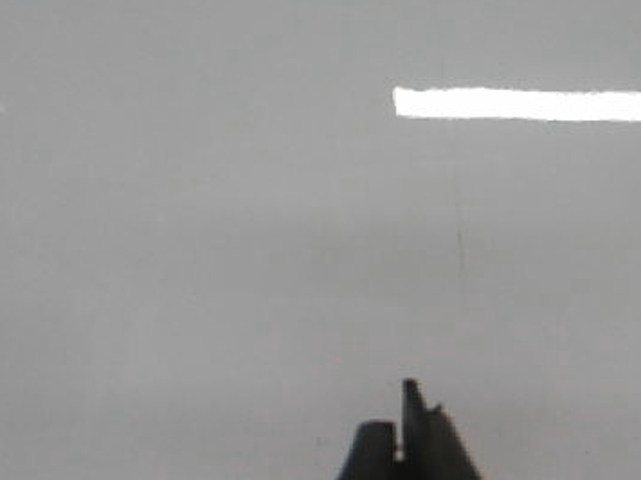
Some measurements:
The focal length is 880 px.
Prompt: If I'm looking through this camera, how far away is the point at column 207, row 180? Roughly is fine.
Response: 12 in

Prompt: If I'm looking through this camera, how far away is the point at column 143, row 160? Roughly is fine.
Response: 13 in

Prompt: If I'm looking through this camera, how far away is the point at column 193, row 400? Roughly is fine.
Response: 13 in

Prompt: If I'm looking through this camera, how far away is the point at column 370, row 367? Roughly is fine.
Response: 12 in

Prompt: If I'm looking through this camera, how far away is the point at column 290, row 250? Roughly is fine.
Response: 12 in

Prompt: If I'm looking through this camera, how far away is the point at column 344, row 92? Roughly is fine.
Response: 12 in

